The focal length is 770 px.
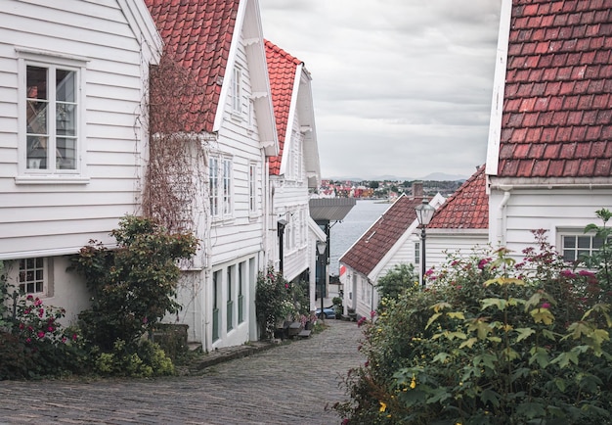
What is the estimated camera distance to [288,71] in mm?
27188

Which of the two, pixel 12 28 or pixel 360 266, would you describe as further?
pixel 360 266

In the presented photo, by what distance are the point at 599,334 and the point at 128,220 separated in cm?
903

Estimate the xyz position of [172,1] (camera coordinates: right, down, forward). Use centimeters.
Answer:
(-319, -504, 1848)

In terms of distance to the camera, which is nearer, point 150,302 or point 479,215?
point 150,302

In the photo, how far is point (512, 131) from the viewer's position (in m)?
11.9

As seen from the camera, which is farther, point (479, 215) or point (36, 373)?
point (479, 215)

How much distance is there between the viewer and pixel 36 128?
39.3ft

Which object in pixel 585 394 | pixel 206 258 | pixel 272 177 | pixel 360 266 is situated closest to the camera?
pixel 585 394

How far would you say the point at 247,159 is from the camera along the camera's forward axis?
21328 mm

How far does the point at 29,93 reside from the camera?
470 inches

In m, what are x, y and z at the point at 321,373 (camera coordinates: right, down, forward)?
(0.27, 2.92, 14.03)

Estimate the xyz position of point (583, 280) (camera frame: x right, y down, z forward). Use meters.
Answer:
(2.64, 0.65, 7.38)

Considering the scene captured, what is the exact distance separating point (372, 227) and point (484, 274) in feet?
123

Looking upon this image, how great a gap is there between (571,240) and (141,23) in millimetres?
8219

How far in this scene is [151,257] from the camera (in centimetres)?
1248

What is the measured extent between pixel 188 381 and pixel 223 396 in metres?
1.93

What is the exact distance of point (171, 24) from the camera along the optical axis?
1788cm

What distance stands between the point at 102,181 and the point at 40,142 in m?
1.38

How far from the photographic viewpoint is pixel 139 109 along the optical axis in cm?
1392

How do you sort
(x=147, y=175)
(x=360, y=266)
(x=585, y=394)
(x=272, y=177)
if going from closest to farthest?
1. (x=585, y=394)
2. (x=147, y=175)
3. (x=272, y=177)
4. (x=360, y=266)

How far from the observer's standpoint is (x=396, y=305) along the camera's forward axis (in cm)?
860

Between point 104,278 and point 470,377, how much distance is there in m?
7.65
